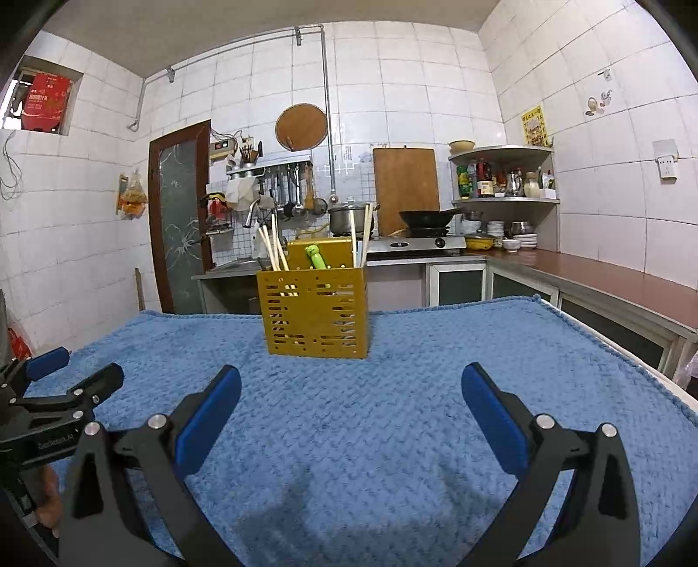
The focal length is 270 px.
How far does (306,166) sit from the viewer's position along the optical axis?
5.262 feet

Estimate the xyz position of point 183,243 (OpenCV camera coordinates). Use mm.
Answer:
(-1317, -344, 1821)

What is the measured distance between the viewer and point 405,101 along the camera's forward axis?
61.76 inches

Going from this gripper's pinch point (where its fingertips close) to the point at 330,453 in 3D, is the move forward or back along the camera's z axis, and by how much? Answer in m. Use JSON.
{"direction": "forward", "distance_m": 0.072}

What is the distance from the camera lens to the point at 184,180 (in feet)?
5.583

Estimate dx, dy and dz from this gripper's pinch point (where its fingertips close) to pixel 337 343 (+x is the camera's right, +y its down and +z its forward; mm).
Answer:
(-19, 44, 245)

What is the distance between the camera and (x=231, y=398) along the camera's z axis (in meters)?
0.093

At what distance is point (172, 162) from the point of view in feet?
5.463

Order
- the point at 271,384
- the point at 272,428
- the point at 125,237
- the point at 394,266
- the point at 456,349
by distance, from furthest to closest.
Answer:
the point at 125,237, the point at 394,266, the point at 456,349, the point at 271,384, the point at 272,428

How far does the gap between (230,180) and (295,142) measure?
510 millimetres

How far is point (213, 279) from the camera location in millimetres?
1359

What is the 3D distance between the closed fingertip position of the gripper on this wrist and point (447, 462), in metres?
0.143

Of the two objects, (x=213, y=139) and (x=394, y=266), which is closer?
(x=394, y=266)

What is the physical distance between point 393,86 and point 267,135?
3.227 feet

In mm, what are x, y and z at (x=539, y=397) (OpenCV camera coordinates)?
(214, 125, 230)

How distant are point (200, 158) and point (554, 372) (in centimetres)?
225.2

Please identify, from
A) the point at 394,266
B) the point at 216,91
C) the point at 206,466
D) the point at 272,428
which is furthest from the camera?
the point at 216,91

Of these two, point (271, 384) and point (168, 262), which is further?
point (168, 262)

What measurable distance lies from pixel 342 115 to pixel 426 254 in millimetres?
1158

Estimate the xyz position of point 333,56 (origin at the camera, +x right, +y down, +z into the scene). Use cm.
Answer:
(-12.9, -174.2, 147.2)

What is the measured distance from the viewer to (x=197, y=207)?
69.08 inches

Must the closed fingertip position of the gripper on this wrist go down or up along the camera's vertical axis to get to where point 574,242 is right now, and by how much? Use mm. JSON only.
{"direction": "up", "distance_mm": 287}

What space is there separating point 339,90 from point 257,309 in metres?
1.686

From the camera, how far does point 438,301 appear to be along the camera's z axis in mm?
1280

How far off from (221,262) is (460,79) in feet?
7.680

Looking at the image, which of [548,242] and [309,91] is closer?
[548,242]

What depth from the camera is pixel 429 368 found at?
1.087 ft
